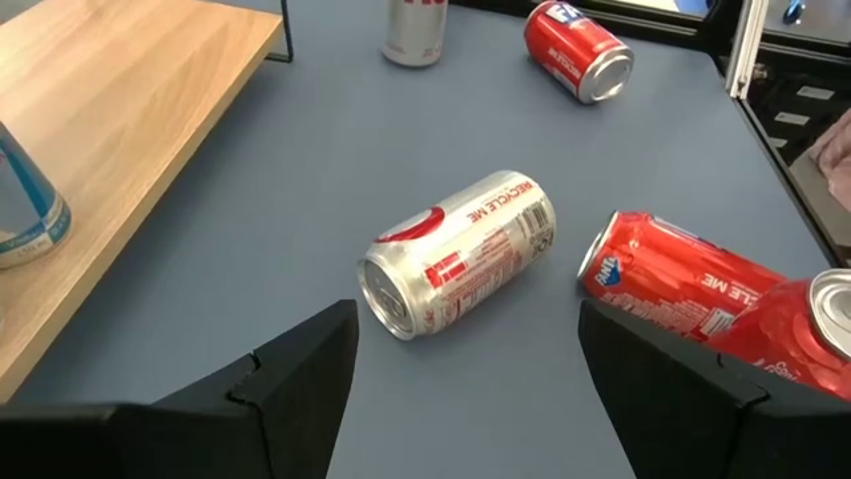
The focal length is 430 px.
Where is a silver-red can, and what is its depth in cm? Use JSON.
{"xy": [458, 253], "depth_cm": 23.3}
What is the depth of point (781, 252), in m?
0.350
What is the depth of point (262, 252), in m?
0.288
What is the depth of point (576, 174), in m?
0.380
